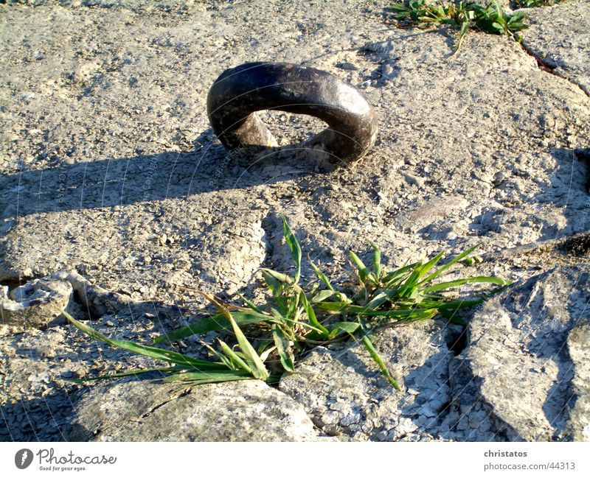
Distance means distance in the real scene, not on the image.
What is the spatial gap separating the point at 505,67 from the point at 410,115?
0.67m

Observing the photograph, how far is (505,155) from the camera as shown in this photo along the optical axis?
3039mm

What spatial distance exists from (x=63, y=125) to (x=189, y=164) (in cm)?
81

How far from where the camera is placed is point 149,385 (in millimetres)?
2055

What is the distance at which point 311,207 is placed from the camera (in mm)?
2838

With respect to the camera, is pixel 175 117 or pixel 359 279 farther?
pixel 175 117

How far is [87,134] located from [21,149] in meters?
0.32

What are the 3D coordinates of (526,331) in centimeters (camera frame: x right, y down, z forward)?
(70, 28, 211)

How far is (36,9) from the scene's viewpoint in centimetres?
471

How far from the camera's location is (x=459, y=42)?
3.81 m

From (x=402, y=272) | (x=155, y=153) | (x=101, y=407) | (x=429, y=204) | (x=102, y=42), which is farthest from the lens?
(x=102, y=42)

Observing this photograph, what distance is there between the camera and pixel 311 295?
234 cm

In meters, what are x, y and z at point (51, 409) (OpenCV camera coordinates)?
(-0.73, 0.51, 2.08)

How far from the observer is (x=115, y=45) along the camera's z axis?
4215mm

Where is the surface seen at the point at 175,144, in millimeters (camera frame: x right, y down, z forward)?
(-576, -457, 3369)

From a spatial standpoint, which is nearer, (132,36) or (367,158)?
(367,158)

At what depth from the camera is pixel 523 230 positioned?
8.48 feet

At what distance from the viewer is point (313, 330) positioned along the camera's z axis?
2.22m

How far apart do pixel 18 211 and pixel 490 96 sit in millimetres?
2262

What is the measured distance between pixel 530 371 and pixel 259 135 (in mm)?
1681

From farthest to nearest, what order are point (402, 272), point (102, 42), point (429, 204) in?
point (102, 42) > point (429, 204) > point (402, 272)

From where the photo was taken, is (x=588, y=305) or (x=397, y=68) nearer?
(x=588, y=305)

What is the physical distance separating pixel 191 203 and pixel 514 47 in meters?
2.05
